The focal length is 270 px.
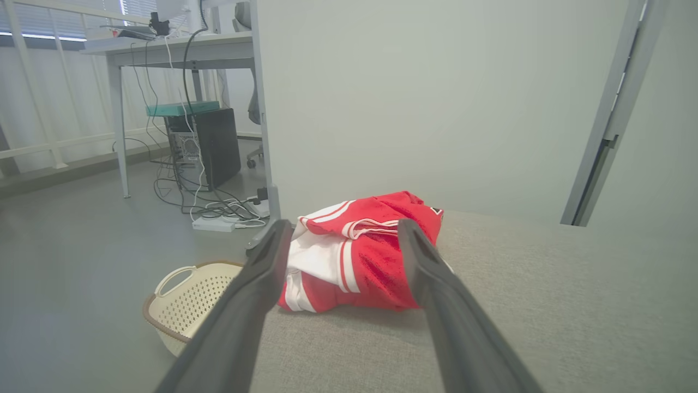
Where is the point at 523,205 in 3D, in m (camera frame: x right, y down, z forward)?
(0.503, -0.011, 0.768)

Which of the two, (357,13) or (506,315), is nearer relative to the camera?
(506,315)

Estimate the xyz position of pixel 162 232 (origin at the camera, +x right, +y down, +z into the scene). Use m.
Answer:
(-0.842, 0.104, 1.189)

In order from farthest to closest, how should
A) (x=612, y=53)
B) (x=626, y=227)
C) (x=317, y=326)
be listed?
(x=626, y=227) → (x=612, y=53) → (x=317, y=326)

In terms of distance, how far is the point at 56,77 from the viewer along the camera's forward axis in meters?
1.763

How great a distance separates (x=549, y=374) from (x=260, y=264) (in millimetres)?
265

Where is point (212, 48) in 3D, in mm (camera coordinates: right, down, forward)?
(-520, -612, 1001)

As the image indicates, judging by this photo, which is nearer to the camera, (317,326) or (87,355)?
(317,326)

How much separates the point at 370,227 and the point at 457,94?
0.616 metres

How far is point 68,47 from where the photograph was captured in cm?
177.9

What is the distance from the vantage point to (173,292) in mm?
643

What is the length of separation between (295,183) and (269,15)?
54.3 cm

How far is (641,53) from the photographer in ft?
1.835

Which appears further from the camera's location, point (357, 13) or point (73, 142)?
point (73, 142)

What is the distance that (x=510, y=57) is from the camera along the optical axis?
649mm

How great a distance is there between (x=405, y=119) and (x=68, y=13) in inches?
102.33

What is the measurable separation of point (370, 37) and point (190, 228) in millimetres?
1084

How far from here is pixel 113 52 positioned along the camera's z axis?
1.207 m

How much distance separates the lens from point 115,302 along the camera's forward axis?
30.91 inches

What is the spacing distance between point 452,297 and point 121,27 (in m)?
1.703

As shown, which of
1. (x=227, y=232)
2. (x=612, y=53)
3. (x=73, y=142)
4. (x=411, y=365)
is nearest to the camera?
(x=411, y=365)

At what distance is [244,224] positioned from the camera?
1243mm

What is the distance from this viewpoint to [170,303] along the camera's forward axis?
0.634m
